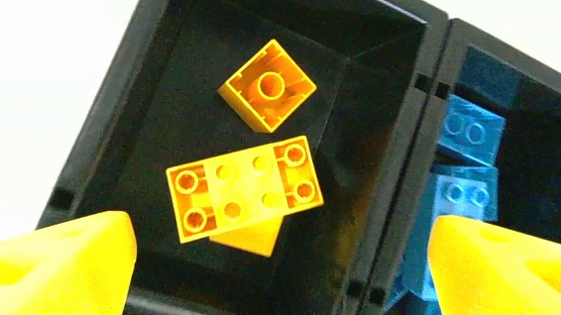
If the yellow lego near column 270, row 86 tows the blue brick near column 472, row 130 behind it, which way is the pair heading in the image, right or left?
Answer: left
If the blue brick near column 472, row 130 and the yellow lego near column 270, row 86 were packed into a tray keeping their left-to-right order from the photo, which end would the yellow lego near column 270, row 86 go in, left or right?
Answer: left
